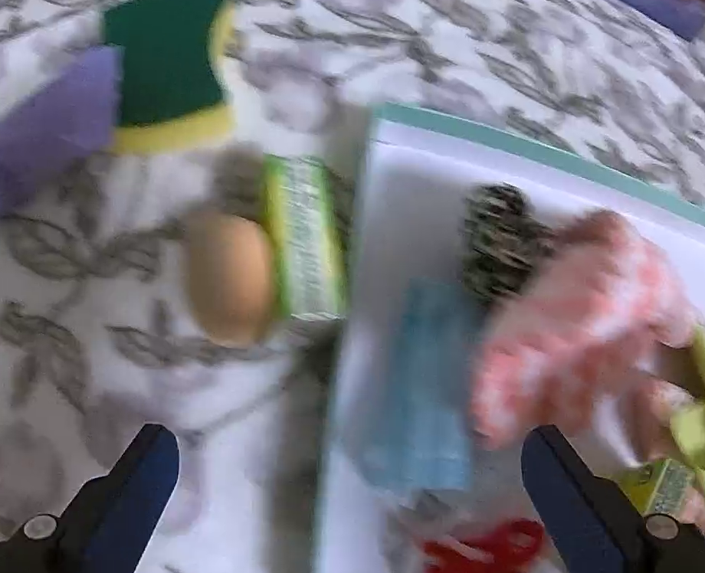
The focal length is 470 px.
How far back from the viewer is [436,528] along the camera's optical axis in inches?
7.08

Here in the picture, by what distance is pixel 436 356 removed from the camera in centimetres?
17.7

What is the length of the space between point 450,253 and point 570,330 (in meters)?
0.103

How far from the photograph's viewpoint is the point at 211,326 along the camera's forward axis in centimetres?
17.0

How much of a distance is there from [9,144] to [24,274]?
6.2 centimetres

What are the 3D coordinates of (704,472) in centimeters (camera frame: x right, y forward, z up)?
(16.9, 16.6, -8.7)

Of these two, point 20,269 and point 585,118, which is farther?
point 585,118

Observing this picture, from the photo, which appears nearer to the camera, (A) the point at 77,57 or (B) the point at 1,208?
(B) the point at 1,208

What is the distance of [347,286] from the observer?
0.178m

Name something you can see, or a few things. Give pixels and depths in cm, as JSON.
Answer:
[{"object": "purple sponge", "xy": [50, 136], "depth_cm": 16.5}, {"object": "green-and-yellow sponge", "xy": [165, 75], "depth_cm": 19.5}, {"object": "blue mask", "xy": [430, 389], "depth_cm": 16.9}]

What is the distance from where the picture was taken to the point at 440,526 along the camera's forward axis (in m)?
0.180

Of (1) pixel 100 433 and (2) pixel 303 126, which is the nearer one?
(1) pixel 100 433

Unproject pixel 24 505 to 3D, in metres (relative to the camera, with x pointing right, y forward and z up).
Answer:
(-0.141, 0.150, -0.093)

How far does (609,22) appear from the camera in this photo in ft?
1.103

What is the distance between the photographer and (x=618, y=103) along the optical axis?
0.964 ft

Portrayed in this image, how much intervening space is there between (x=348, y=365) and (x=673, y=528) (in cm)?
14.5

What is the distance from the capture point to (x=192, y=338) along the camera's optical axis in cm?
19.0

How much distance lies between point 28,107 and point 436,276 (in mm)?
210
